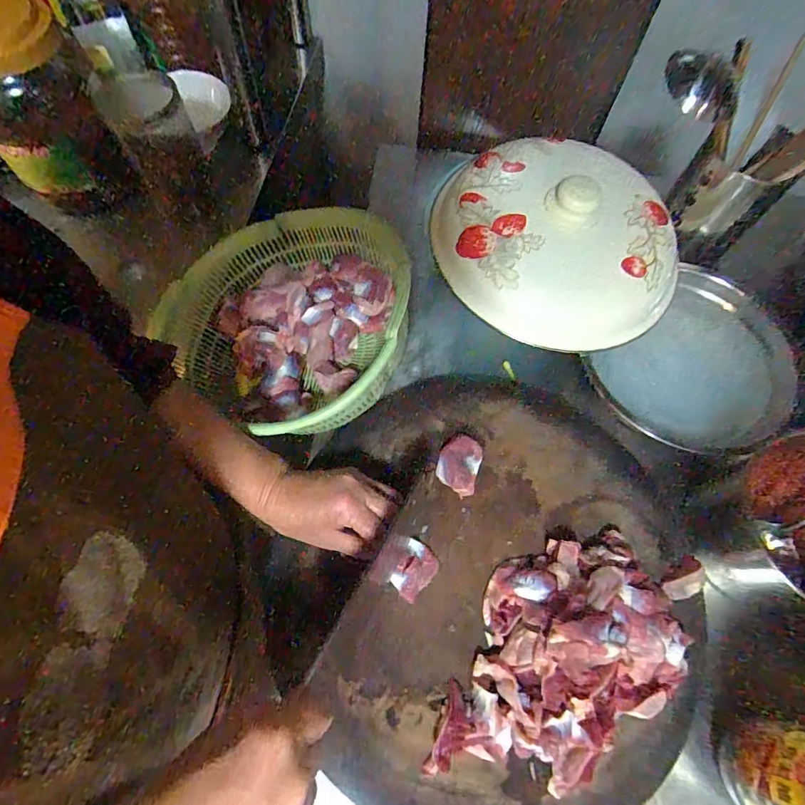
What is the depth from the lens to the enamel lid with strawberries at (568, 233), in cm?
49.0
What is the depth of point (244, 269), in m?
0.458
